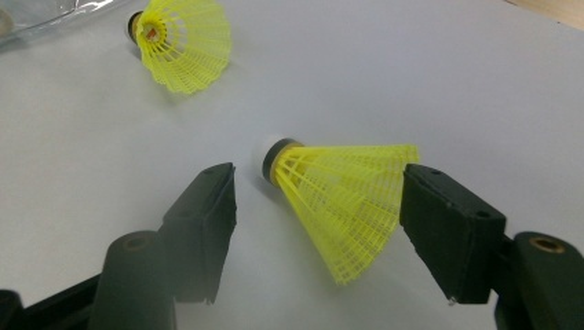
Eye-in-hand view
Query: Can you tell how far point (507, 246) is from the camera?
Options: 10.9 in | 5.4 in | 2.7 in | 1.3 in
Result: 2.7 in
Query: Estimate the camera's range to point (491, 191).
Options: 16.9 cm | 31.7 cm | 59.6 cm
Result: 16.9 cm
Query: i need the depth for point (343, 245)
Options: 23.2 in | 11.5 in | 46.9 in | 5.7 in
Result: 5.7 in
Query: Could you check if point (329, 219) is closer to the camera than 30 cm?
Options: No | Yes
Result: Yes
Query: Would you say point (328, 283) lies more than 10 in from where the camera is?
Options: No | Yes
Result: No
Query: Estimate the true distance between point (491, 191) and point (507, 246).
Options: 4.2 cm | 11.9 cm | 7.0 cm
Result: 11.9 cm
